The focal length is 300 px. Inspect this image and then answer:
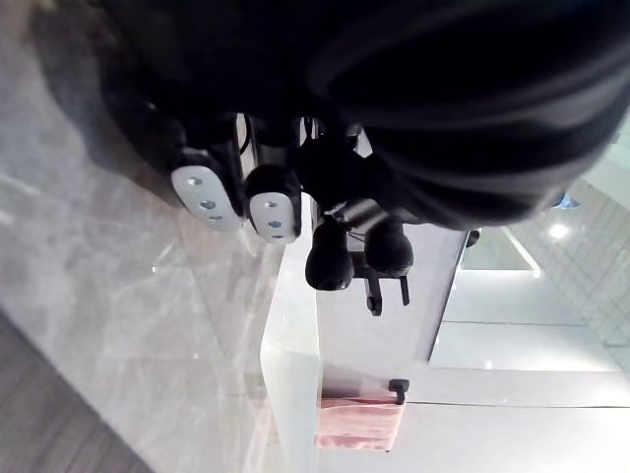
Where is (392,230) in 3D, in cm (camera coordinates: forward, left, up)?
(10.0, -2.4, 0.6)

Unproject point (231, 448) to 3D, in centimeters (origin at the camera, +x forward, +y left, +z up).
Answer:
(12.1, 3.7, -8.2)

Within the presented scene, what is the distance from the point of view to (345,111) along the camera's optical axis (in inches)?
2.42

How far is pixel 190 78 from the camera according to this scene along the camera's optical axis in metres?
0.061

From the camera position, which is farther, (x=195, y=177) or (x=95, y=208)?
(x=195, y=177)

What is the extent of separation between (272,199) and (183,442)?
0.076 metres

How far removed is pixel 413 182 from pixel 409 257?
0.144 ft

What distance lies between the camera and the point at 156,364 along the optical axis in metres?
0.075

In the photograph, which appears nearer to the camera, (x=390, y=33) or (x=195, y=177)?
(x=390, y=33)

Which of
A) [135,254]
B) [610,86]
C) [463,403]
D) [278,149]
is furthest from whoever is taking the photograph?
[463,403]

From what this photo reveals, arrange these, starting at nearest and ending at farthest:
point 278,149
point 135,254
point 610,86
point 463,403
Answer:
1. point 610,86
2. point 135,254
3. point 278,149
4. point 463,403

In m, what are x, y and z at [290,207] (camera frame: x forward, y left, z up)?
(0.094, 0.010, 0.012)

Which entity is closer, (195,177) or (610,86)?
(610,86)

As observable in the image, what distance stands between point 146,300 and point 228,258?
4.7 cm

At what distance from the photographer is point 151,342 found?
0.073m

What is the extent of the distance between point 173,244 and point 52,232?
0.108ft

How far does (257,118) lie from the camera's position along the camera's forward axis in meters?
0.077

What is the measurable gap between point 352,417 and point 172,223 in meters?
1.070

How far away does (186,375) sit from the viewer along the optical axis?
0.088 meters

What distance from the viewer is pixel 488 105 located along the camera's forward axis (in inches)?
1.92

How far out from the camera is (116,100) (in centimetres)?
6.1

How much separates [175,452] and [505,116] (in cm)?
11.2

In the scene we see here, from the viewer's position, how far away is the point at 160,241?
0.075 metres
